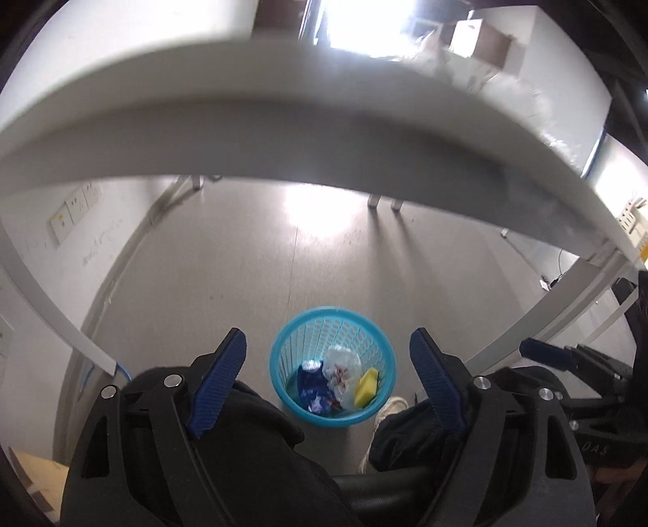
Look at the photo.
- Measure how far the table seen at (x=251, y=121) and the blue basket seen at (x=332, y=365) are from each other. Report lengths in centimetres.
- Approximately 64cm
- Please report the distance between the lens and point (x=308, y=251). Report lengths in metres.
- Approximately 1.06m
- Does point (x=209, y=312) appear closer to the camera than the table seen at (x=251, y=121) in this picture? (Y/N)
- N
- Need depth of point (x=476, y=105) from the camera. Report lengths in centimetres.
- Approximately 6cm
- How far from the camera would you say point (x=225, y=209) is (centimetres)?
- Approximately 115cm
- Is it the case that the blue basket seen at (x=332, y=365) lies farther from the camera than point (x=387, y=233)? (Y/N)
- N
